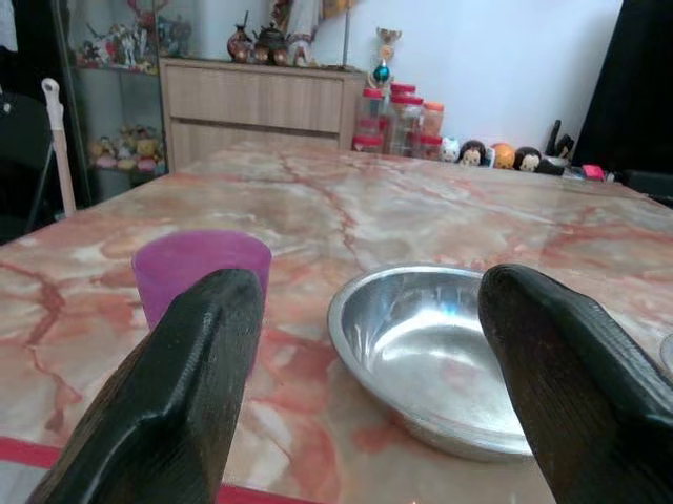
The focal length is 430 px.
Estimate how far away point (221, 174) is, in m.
0.724
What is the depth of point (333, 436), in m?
0.237
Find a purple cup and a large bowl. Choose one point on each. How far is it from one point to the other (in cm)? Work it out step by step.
Purple cup: at (174, 261), depth ≈ 25.2 cm
Large bowl: at (405, 328), depth ≈ 31.2 cm
Offset across the image ≈ 15.3 cm
Depth offset = 31.2 - 25.2 = 6.0 cm
Distance = √(offset across the image² + depth offset²) = √(15.3² + 6.0²) = 16.4 cm
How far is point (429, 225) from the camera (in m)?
0.573
